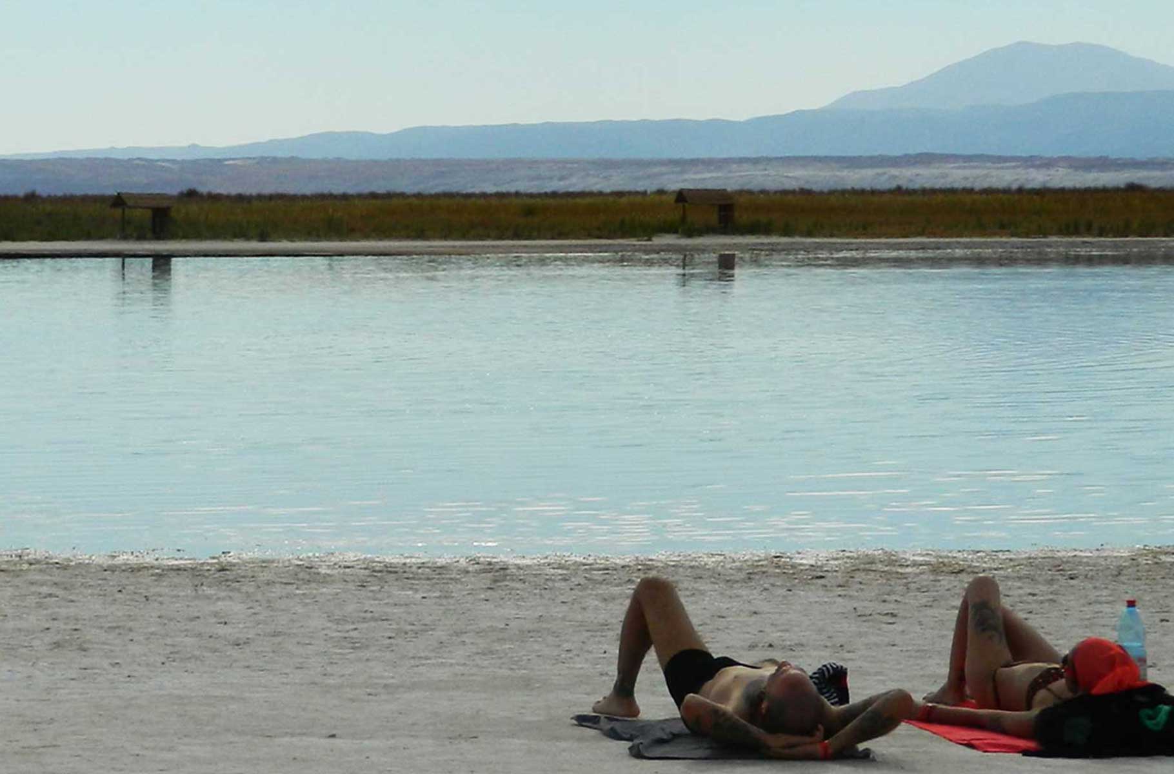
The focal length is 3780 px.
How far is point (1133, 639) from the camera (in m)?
13.041
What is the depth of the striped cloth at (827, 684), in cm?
1240.4
